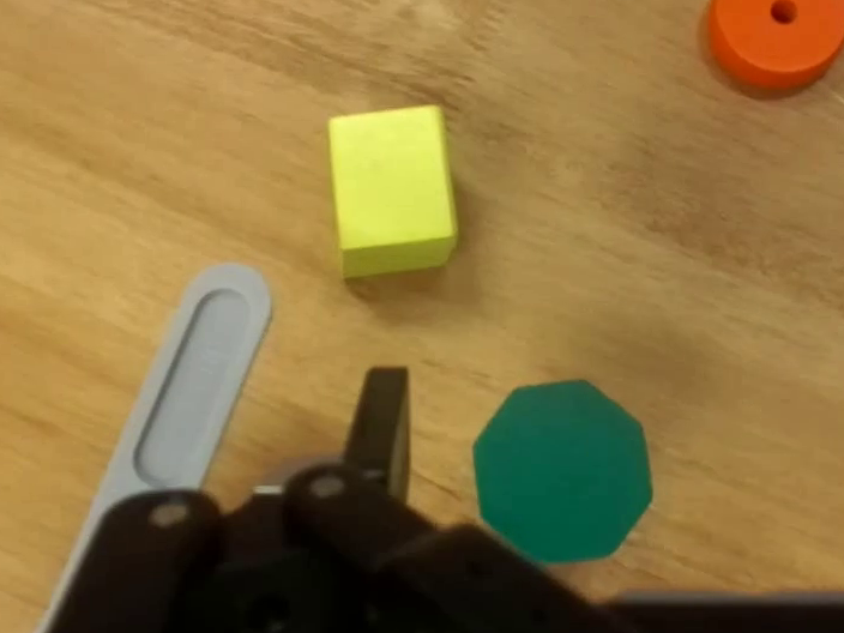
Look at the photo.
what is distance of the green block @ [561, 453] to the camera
18.7 cm.

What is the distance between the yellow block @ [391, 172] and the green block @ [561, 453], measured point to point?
7.8 cm.

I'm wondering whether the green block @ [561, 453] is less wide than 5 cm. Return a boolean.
True

